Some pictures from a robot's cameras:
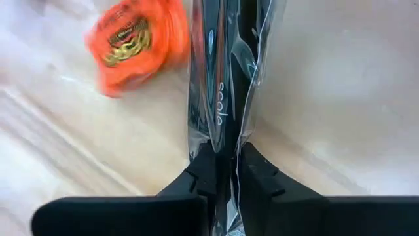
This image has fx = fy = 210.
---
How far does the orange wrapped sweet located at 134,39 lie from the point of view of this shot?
about 12.6 centimeters
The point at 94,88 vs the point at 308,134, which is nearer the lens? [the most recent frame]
the point at 308,134
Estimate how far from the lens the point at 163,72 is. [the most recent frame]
about 14.1 centimeters
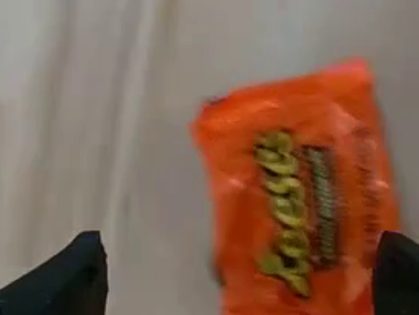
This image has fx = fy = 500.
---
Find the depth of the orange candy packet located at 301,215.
about 12.2 centimeters
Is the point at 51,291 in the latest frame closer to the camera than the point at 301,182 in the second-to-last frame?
yes
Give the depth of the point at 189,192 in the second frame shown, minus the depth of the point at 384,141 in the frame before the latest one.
3.5 centimeters
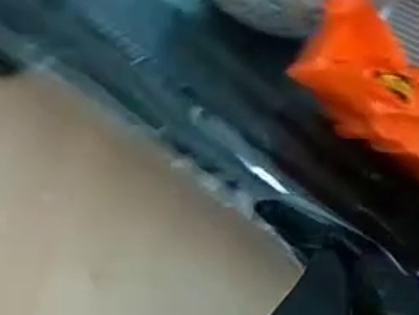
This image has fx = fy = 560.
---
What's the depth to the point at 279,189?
about 11.7 centimeters
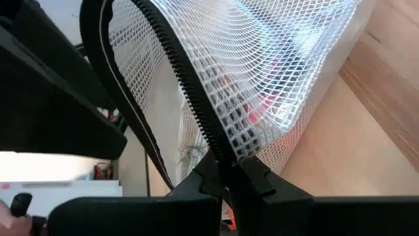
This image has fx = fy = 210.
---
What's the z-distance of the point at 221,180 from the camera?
about 6.8 centimeters
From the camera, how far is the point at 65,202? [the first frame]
about 3.5 centimeters
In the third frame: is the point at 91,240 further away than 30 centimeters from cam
no
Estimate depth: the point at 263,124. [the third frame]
about 12.7 centimeters
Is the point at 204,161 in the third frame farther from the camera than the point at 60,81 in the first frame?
no
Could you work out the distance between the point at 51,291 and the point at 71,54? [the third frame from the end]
about 11.3 centimeters
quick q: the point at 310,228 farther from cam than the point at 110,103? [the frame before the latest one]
no
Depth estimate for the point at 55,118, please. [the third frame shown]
about 17.6 centimeters
